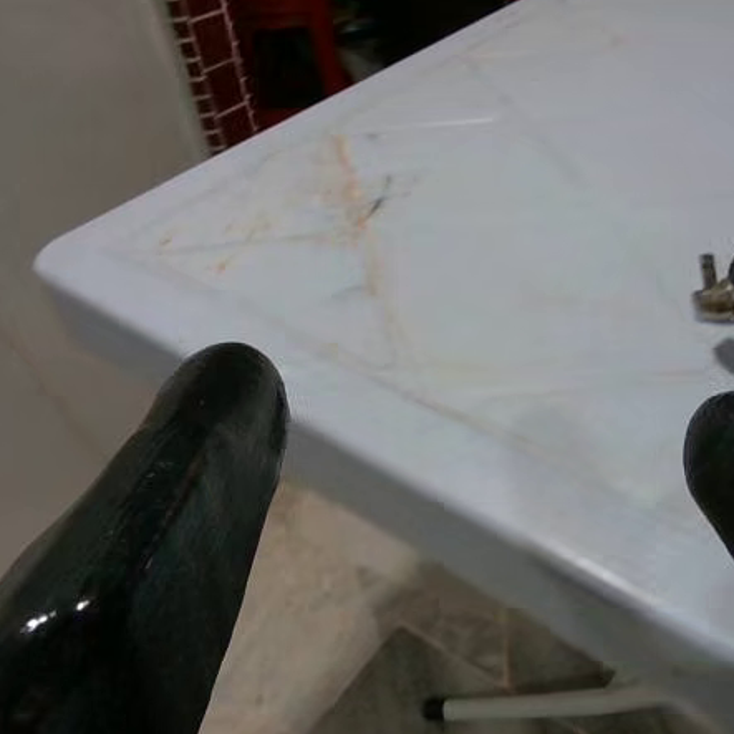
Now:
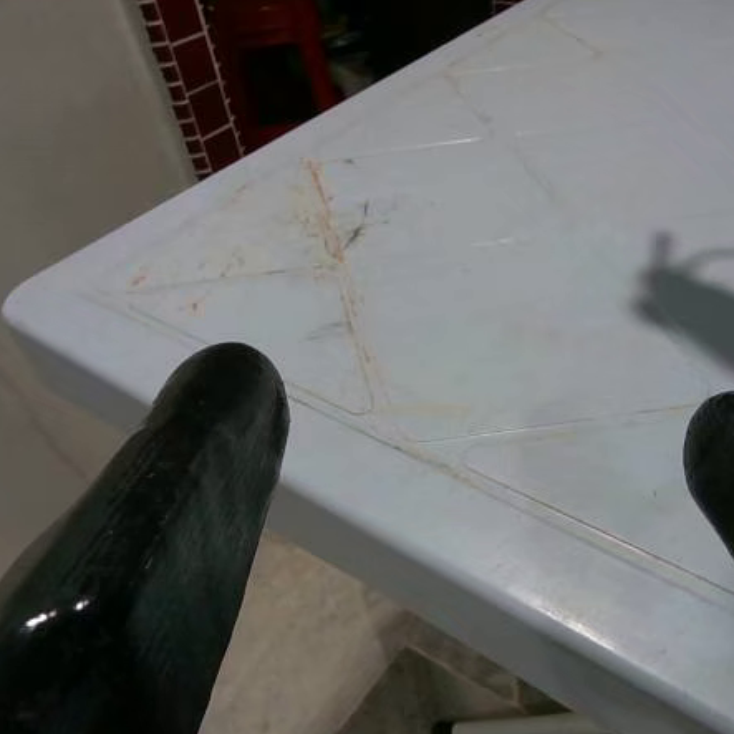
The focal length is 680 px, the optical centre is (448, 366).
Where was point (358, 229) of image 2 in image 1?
[380, 200]
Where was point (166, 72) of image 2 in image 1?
[184, 47]
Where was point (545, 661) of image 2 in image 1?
[553, 598]
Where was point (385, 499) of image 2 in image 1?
[405, 445]
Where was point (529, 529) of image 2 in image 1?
[541, 475]
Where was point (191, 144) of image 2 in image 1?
[206, 121]
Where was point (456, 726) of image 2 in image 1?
[447, 703]
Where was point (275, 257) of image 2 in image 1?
[299, 224]
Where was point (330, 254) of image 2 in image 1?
[353, 222]
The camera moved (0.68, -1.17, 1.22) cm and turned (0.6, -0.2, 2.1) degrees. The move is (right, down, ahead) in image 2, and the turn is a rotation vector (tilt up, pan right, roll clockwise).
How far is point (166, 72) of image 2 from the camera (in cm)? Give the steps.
Same point in image 1: (184, 47)
Lens distortion: small
Corrected for the turn = (184, 47) rotated by (-0.6, 0.2, -2.1) degrees = (177, 66)
Disparity in x = 177 - 166 = 11 px
Pixels from centre = 177 - 448 = -271 px
Depth = (focal length · move right - pixels from centre · move ahead) / disparity = (680 · 0.68 - (-271) · 1.22) / 11 = (462.4 - (-330.62)) / 11 = 793.02 / 11 = 72.1 cm
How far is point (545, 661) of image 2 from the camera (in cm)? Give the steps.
Same point in image 1: (553, 598)
Lens distortion: small
Corrected for the turn = (553, 598) rotated by (-0.6, 0.2, -2.1) degrees = (564, 602)
Disparity in y = 602 - 661 = -59 px
Pixels from centre = 602 - 366 = 236 px
Depth = (focal length · move down - pixels from centre · move ahead) / disparity = (680 · (-1.17) - 236 · 1.22) / (-59) = (-795.6 - 287.92) / (-59) = -1083.52 / (-59) = 18.4 cm
